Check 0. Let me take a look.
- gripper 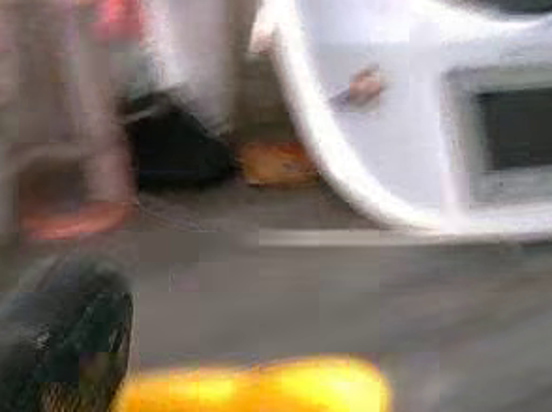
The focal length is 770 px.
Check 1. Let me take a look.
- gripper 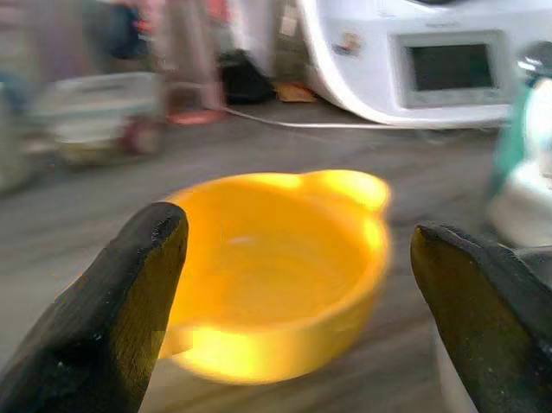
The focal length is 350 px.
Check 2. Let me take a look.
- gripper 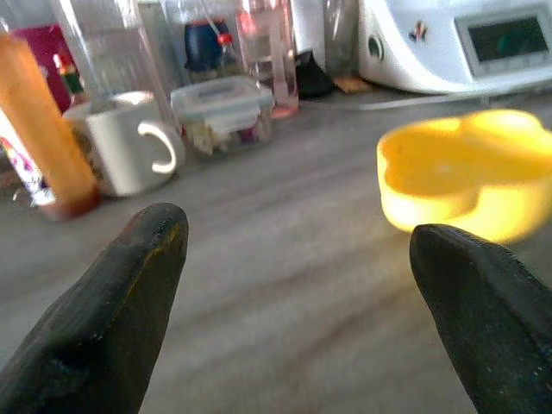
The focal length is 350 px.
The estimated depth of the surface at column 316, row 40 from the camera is 57 centimeters.
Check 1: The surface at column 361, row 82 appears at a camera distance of 36 centimeters.
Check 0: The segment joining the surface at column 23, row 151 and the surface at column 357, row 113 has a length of 21 centimeters.
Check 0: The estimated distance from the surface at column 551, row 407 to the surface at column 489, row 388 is 3 centimeters.
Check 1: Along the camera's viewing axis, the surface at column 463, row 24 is 37 centimeters out.
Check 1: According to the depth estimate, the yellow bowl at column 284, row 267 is 19 centimeters from the camera.
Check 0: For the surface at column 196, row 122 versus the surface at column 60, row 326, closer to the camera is the surface at column 60, row 326.
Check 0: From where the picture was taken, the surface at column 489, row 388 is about 30 centimeters away.
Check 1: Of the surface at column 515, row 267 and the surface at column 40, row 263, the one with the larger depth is the surface at column 40, row 263.
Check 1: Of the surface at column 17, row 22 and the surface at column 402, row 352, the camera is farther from the surface at column 17, row 22.
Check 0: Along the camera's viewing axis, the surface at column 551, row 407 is 29 centimeters out.
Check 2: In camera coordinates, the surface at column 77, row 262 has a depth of 26 centimeters.
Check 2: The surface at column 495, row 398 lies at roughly 7 centimeters from the camera.
